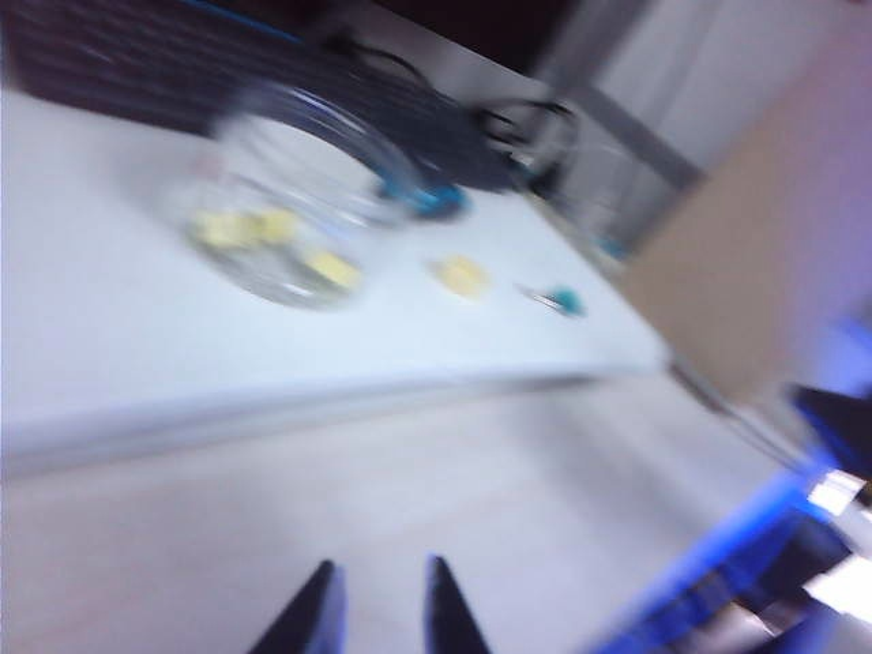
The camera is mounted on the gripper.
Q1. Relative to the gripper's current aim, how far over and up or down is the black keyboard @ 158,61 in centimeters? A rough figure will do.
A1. 16cm to the left, then 4cm up

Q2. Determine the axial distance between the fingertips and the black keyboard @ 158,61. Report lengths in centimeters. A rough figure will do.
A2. Roughly 32cm

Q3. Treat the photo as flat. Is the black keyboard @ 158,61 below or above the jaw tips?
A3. Above

